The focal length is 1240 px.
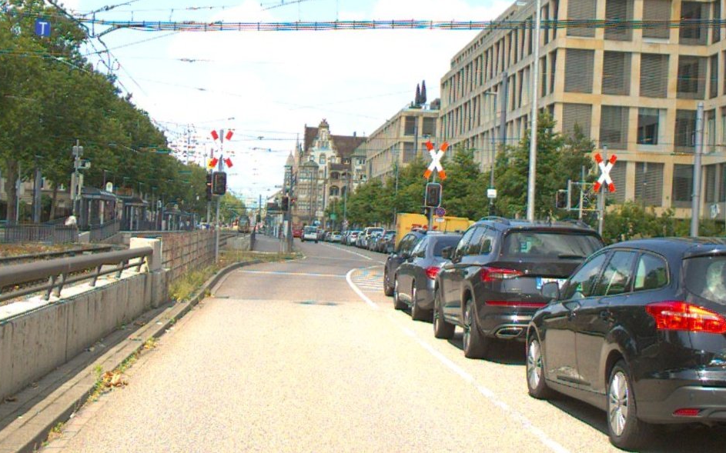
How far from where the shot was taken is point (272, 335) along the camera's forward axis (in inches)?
663

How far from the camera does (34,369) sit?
1028 cm

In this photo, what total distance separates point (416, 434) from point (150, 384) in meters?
3.10

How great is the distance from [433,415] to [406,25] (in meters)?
23.6

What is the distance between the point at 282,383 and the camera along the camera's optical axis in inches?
458

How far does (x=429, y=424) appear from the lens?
9596 mm

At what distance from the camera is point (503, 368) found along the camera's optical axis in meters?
14.0

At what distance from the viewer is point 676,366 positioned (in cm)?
839

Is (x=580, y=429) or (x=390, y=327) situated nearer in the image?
(x=580, y=429)

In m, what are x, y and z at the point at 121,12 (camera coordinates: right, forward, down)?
(-6.39, 32.51, -5.39)

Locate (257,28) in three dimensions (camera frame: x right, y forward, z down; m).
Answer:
(-2.80, 32.74, -5.00)

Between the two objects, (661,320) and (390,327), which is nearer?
(661,320)

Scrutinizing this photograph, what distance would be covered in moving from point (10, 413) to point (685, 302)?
469 centimetres

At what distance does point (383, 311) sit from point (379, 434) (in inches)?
554

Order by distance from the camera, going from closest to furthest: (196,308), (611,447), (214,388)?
(611,447), (214,388), (196,308)

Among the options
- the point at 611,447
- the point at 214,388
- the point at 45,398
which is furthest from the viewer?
the point at 214,388

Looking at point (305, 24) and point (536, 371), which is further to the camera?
point (305, 24)

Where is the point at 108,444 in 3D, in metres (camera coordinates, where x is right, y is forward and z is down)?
(-1.70, 8.26, 1.40)

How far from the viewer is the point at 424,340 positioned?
1712 centimetres

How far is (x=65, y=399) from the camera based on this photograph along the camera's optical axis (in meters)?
9.69

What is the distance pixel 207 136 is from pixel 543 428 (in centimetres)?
3437

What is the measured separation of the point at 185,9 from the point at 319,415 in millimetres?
24105

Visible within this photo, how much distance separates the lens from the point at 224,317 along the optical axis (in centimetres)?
2029
